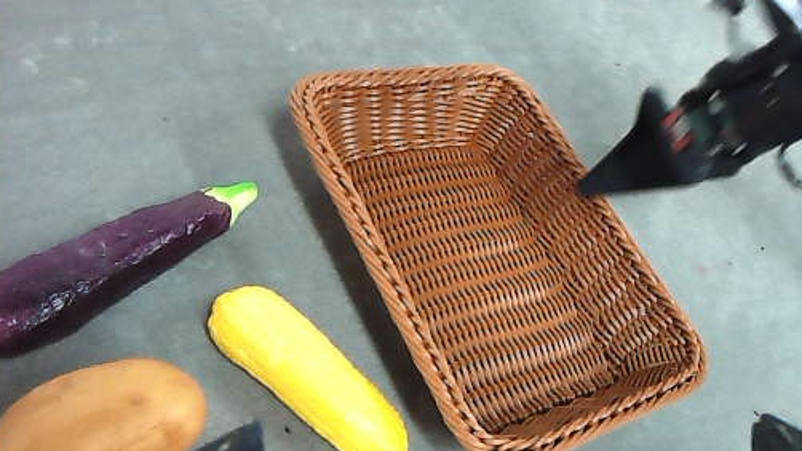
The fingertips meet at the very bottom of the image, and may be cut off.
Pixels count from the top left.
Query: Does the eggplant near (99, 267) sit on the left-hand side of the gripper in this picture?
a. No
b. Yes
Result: b. Yes
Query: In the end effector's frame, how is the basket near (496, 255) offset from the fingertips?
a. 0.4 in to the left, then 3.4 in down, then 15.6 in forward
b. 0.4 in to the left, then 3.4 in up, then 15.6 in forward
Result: a. 0.4 in to the left, then 3.4 in down, then 15.6 in forward
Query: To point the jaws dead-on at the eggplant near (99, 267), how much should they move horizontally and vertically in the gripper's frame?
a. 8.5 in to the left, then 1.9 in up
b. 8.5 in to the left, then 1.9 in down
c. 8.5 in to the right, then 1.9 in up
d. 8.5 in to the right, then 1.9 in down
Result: b. 8.5 in to the left, then 1.9 in down
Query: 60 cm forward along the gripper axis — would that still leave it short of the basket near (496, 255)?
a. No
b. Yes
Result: a. No
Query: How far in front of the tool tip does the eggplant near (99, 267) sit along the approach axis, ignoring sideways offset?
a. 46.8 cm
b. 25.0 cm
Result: b. 25.0 cm
